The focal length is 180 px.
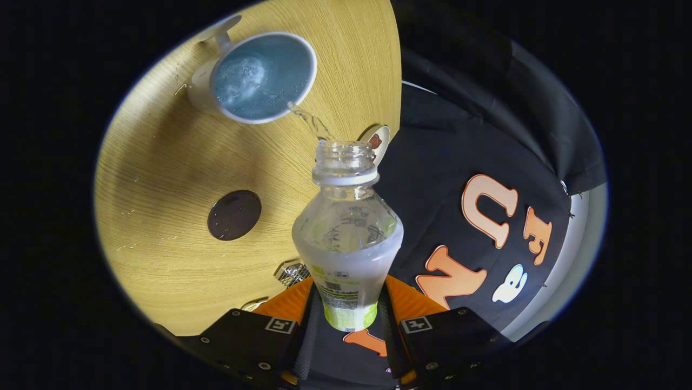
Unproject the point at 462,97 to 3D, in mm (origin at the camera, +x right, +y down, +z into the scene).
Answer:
(487, -524, 521)

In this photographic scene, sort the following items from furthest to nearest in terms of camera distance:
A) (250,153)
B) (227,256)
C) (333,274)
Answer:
(227,256) → (250,153) → (333,274)

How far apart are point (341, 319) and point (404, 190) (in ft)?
1.883

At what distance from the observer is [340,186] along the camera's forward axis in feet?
0.260

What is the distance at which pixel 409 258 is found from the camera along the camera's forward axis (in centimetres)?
55.2

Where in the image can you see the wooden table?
(162, 162)

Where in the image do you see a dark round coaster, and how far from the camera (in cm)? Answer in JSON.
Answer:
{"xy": [234, 215], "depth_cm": 23.8}

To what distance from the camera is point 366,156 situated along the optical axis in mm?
79

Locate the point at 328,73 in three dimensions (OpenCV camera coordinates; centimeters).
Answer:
(-3.2, -21.8, 19.3)

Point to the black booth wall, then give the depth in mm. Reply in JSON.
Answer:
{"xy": [459, 162], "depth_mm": 625}

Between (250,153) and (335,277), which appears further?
(250,153)

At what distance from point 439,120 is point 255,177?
81.4cm

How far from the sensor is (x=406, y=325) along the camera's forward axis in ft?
0.205

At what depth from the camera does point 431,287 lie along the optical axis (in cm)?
50.4

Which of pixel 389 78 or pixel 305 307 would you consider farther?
pixel 389 78

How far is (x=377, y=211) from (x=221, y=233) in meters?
0.276

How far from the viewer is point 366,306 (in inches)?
4.41

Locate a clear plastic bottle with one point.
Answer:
(348, 232)

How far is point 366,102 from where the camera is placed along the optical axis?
0.328m

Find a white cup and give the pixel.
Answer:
[259, 76]

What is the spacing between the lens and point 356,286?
0.088m

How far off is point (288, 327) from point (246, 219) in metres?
0.259
